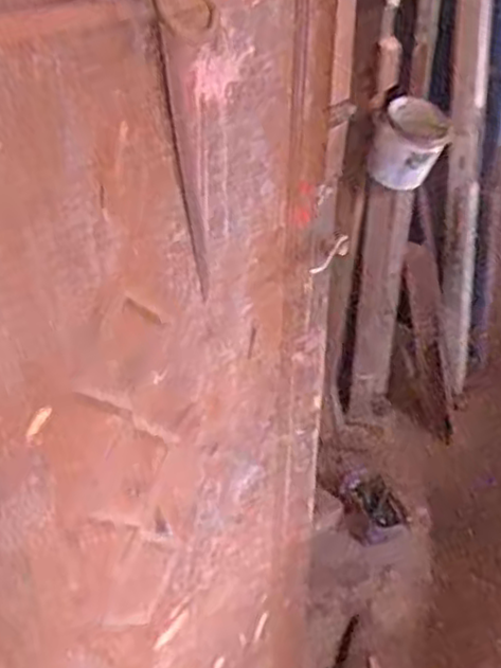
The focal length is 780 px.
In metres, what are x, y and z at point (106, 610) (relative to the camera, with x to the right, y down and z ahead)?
(-0.155, 0.298, 0.881)

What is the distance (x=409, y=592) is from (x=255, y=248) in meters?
1.215

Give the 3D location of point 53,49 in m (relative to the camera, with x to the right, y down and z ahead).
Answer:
(-0.149, -0.215, 0.578)

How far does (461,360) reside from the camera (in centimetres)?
232.6

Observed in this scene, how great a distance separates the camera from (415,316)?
232.6 centimetres

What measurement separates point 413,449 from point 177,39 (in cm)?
168.9

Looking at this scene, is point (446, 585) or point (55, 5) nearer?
point (55, 5)

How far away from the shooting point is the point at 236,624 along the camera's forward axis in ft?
3.988

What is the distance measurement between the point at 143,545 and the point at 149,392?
201 millimetres

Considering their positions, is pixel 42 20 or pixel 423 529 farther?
pixel 423 529

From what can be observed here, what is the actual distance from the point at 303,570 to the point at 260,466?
288mm

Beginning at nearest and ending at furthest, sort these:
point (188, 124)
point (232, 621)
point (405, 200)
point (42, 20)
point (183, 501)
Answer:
point (42, 20) → point (188, 124) → point (183, 501) → point (232, 621) → point (405, 200)

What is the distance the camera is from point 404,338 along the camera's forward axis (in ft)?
7.658

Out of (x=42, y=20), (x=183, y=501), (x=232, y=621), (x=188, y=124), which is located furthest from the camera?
(x=232, y=621)

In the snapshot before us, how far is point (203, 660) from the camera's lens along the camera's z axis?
118.6 cm

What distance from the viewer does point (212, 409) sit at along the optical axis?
963mm

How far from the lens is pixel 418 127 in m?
1.988

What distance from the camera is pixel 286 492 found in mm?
1162

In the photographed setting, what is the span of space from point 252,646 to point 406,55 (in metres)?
1.366

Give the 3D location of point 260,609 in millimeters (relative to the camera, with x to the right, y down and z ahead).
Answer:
(16, 425, 1250)

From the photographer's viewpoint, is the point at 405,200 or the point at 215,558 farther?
the point at 405,200

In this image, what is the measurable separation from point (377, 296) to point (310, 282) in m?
1.289

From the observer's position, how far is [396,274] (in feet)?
7.416
